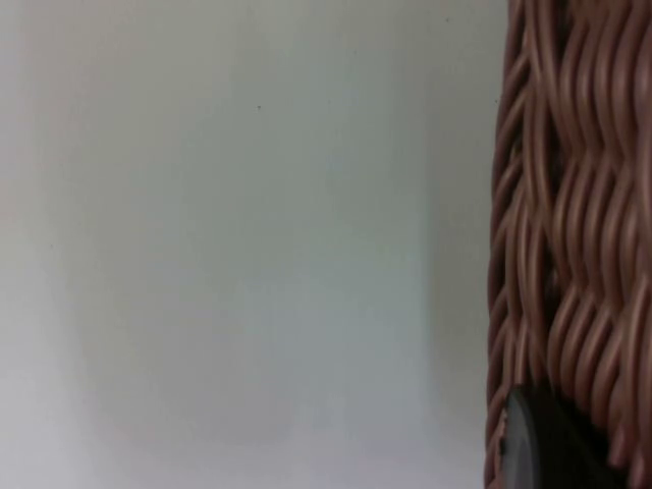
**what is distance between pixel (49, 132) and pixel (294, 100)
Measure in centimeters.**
8.9 cm

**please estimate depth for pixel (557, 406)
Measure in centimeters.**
12.9 cm

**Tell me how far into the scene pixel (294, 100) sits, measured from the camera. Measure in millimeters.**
243 mm

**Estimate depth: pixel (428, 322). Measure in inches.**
11.0 in

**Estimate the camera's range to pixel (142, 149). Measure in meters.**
0.224 m

